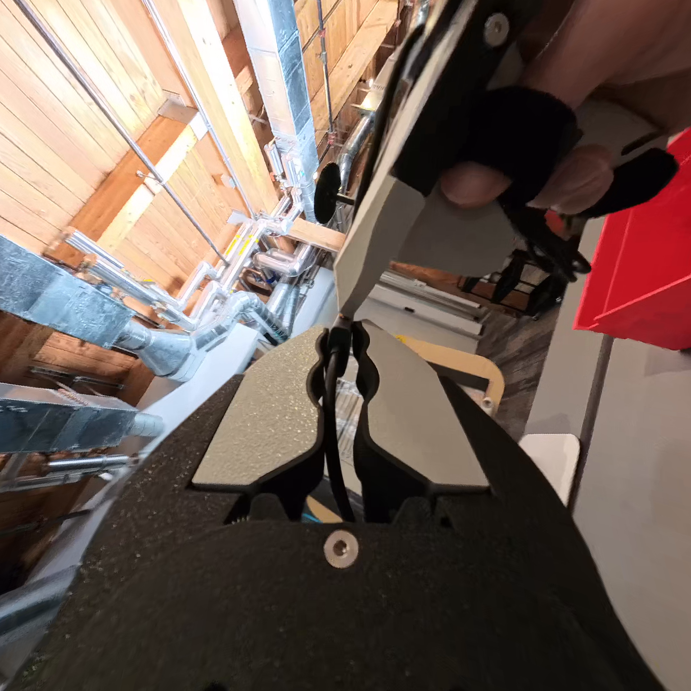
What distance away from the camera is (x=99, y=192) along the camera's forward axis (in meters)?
2.104

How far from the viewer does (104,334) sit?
1.922 m

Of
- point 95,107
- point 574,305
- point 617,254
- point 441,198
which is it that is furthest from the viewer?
point 95,107

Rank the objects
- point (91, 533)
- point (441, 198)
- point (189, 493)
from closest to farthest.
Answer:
1. point (189, 493)
2. point (441, 198)
3. point (91, 533)

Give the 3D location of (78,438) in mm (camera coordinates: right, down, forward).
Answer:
(-1803, 627, 1962)

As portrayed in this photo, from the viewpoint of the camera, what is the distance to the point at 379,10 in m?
4.533

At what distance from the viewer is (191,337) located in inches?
108.26

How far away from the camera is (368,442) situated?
2.85 inches

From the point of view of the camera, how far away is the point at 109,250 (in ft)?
6.759

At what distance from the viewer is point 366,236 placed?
101mm

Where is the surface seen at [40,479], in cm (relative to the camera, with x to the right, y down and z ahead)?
(-214.6, 94.2, 204.2)

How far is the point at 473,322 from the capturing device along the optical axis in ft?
13.964

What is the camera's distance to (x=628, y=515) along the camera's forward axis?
304mm

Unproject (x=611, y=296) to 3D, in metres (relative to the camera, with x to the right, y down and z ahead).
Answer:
(0.326, -0.061, 0.355)

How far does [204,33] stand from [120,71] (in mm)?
666

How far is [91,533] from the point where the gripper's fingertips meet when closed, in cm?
369.2

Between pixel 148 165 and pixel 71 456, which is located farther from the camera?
pixel 71 456

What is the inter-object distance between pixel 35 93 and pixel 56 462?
2.209m

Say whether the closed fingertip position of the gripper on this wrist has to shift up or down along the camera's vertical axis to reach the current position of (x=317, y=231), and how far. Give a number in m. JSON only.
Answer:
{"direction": "up", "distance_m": 1.303}

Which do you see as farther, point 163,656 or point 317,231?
point 317,231

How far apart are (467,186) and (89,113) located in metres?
2.916

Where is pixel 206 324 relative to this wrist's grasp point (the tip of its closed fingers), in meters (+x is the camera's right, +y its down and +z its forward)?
(-1.421, -0.210, 2.811)

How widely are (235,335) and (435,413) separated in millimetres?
3159

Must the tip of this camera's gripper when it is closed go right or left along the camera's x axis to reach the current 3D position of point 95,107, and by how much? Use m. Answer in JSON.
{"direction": "left", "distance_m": 1.668}

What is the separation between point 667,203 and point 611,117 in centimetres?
42.1

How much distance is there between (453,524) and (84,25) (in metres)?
3.021
